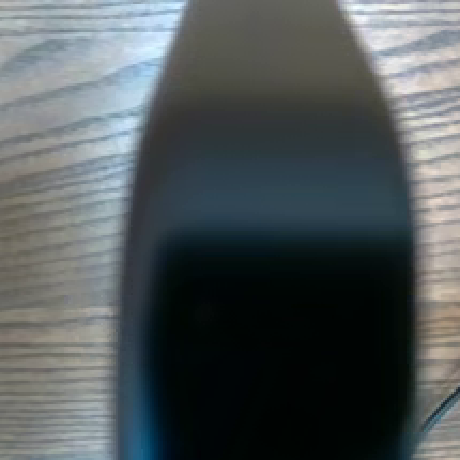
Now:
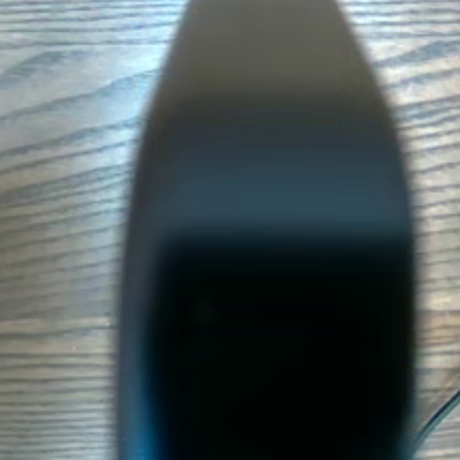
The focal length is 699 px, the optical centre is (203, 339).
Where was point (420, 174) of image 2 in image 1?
[425, 164]
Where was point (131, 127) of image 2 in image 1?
[136, 115]
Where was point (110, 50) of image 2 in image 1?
[114, 37]
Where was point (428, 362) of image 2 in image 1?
[433, 354]
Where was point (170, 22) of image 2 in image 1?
[175, 10]
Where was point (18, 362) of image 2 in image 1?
[22, 352]
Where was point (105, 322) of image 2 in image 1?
[109, 311]
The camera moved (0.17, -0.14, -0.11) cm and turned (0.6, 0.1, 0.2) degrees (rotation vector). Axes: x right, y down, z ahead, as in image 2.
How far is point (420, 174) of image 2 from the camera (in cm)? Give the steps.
In image 1: (425, 164)
Lens distortion: small
With the camera's turn undone = (425, 164) rotated by (-0.6, -0.1, -0.2) degrees = (422, 171)
Shift in y = 171 - 174 = -3 px, too small to triangulate
Estimated depth ≈ 33.8 cm
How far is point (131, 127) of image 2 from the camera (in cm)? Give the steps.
In image 1: (136, 115)
Lens distortion: small
With the camera's turn undone = (136, 115) rotated by (-0.6, -0.1, -0.2) degrees = (134, 123)
Shift in y = 123 - 127 = -4 px, too small to triangulate
Estimated depth ≈ 31.6 cm
